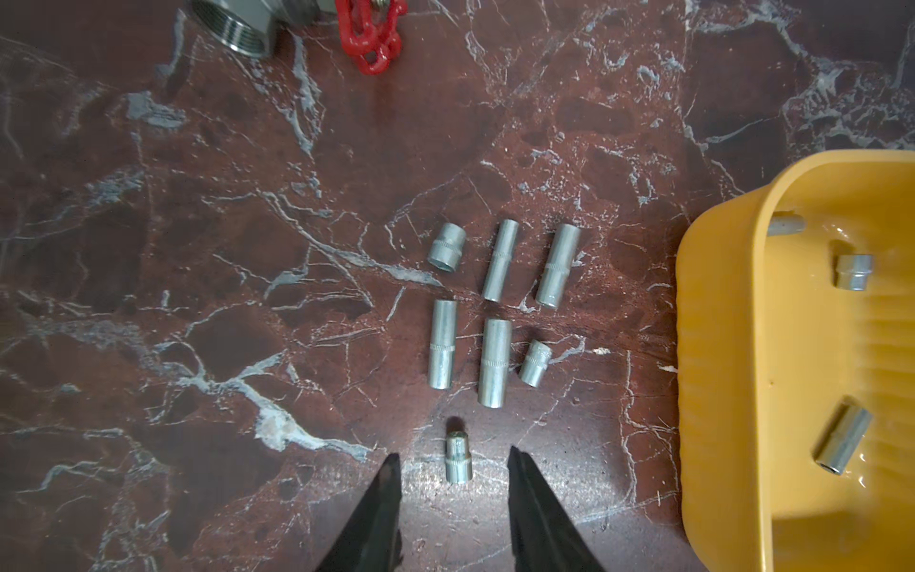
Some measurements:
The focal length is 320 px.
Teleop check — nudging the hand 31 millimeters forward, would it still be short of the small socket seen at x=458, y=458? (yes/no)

yes

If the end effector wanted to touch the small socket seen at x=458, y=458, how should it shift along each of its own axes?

right by 1 millimeter, down by 83 millimeters and forward by 63 millimeters

